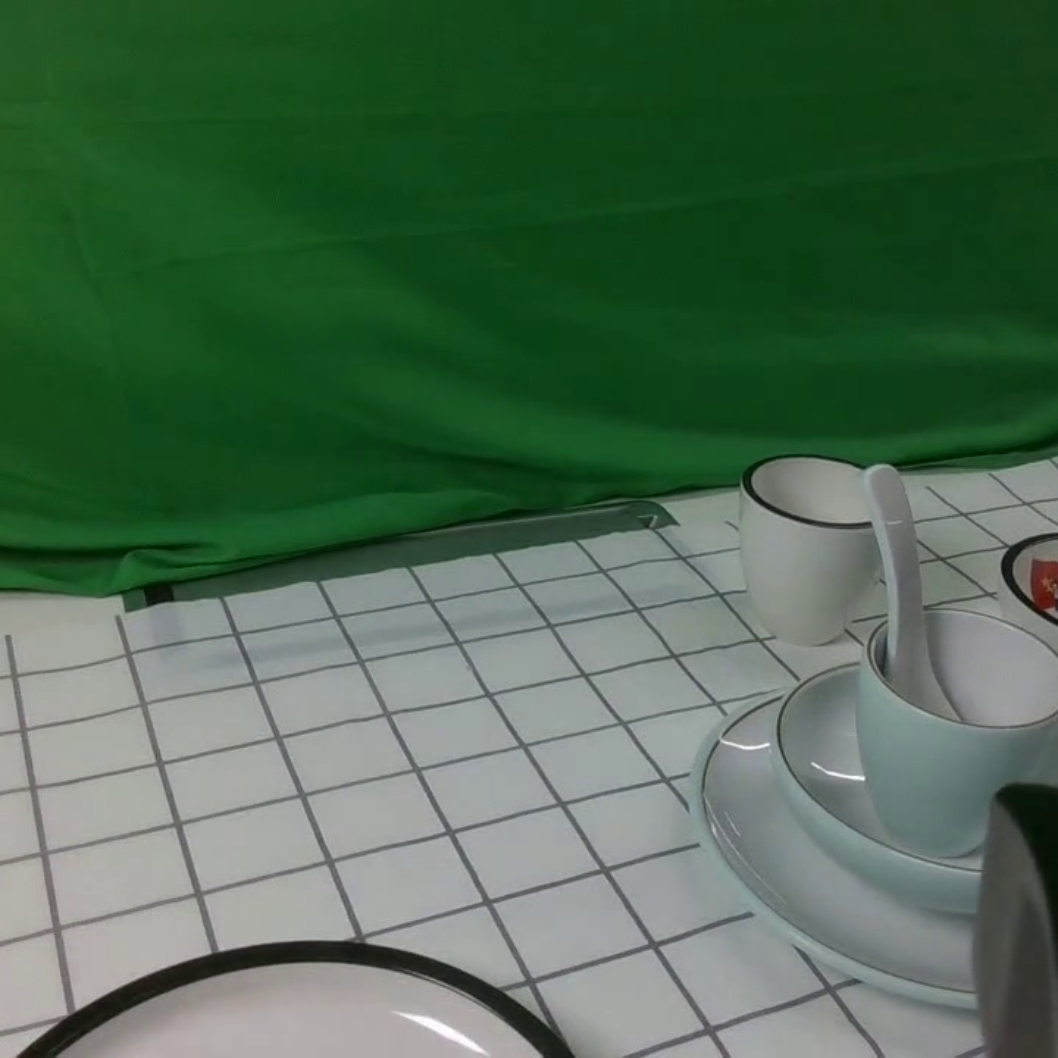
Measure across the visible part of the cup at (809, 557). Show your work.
Actual size ≈ 9.3 cm
Opposite edges: (791, 455), (825, 642)
Apparent size = √((825 − 791)² + (642 − 455)²) = 190 px
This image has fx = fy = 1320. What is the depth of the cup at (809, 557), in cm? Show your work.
Distance = focal length × actual size / apparent size = 1320 × 9.3 / 190 = 64.6 cm
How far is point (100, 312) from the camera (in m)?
0.617
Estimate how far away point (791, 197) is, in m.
0.737
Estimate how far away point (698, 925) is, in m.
0.479
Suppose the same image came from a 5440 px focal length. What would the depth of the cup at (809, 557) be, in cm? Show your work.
Distance = focal length × actual size / apparent size = 5440 × 9.3 / 190 = 266.3 cm
